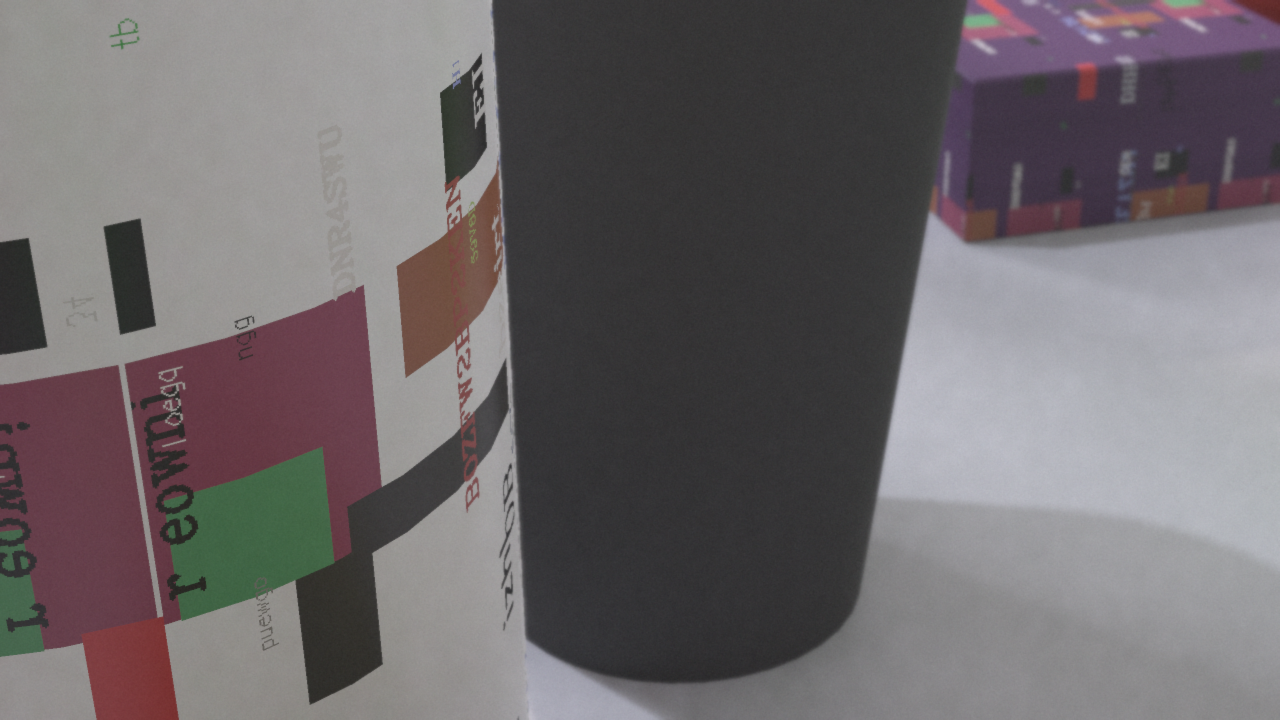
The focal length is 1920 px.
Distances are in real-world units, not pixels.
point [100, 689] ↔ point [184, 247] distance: 0.037 m
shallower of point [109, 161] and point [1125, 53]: point [109, 161]
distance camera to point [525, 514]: 0.278 m
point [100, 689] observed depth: 0.149 m
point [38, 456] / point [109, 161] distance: 0.023 m
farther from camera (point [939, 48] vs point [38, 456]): point [939, 48]
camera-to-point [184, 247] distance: 0.138 m
